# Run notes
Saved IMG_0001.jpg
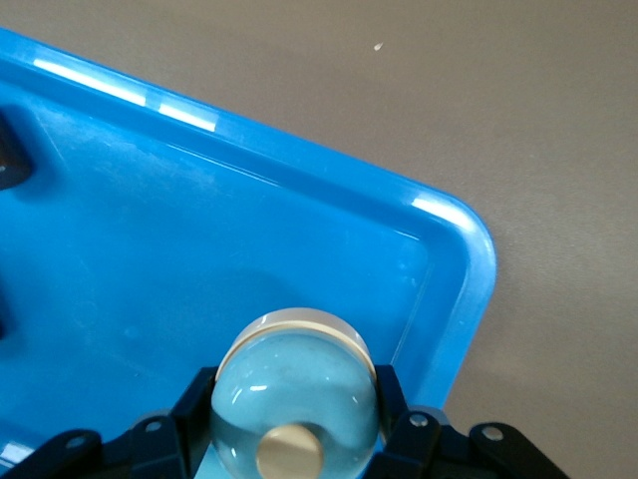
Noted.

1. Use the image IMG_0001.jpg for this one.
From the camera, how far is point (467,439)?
4.3 in.
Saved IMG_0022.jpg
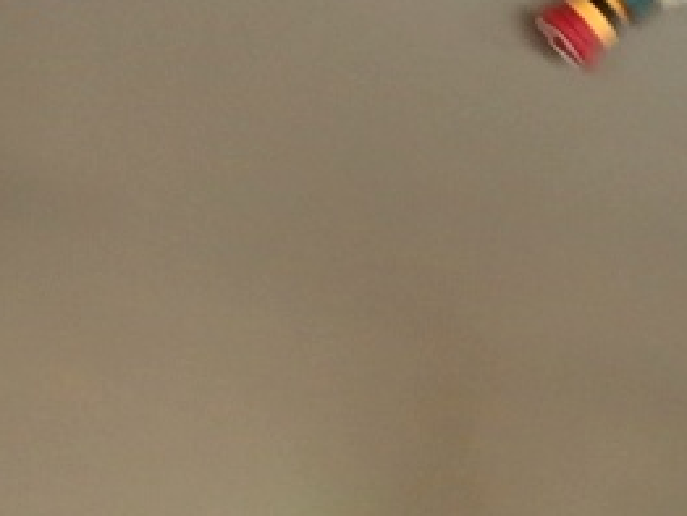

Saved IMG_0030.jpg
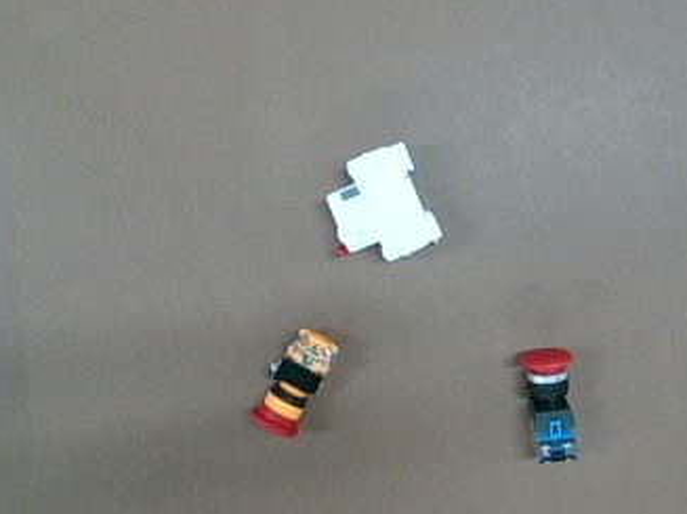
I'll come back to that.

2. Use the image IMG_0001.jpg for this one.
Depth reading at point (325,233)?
8.1 in.
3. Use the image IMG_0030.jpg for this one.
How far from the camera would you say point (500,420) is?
24.1 in.
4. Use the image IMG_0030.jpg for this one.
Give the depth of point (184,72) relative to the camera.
24.4 in.
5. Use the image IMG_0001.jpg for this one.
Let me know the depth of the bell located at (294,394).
4.5 in.
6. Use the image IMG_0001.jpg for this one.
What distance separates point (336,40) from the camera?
7.9 in.
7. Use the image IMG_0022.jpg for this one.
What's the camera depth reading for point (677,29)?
23.5 in.
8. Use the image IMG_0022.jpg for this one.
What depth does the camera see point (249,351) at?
25.0 in.
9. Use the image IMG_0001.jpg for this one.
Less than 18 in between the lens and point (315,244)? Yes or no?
Yes.
